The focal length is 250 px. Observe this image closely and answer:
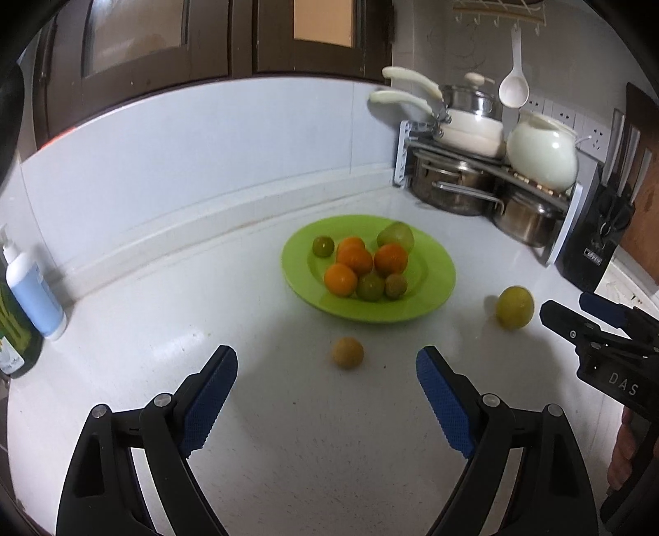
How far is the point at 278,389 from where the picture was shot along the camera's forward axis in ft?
0.652

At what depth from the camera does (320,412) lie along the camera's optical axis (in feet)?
0.602

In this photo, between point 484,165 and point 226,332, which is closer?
point 226,332

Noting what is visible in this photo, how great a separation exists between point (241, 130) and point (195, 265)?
217 millimetres

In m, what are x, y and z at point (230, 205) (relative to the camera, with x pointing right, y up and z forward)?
(-0.157, 0.123, 0.380)

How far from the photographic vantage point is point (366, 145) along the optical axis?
484mm

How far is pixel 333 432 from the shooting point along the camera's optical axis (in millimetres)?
170

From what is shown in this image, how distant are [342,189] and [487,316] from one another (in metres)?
0.367

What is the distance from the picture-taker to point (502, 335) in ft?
0.774

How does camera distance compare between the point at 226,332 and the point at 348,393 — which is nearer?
the point at 348,393

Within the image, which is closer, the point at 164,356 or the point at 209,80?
the point at 164,356

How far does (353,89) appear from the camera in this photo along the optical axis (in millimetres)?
385

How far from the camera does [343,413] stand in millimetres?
182

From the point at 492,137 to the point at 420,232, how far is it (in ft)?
0.920

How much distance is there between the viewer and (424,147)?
450 millimetres

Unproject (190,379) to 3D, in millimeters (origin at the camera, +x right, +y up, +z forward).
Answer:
(-50, -36, 78)

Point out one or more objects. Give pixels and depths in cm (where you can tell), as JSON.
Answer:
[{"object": "rack", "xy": [486, 162], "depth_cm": 37.7}, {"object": "white ladle", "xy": [514, 85]}, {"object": "white counter", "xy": [288, 433], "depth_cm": 16.8}, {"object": "small brownish-yellow fruit", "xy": [348, 353], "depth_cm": 20.5}, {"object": "green plate", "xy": [428, 285], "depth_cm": 28.4}]

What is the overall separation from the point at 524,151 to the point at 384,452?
47.7 centimetres
